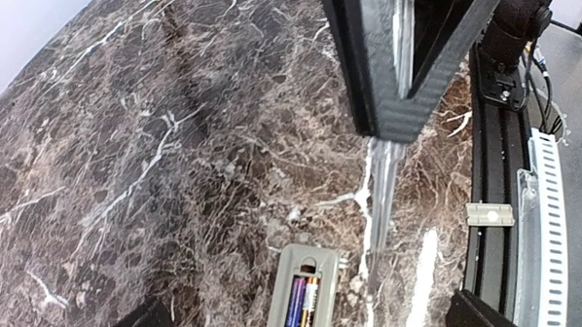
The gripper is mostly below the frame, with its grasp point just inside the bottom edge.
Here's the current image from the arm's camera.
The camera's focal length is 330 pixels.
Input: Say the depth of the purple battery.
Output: Roughly 24.1 cm.
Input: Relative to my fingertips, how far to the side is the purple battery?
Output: 0.8 cm to the left.
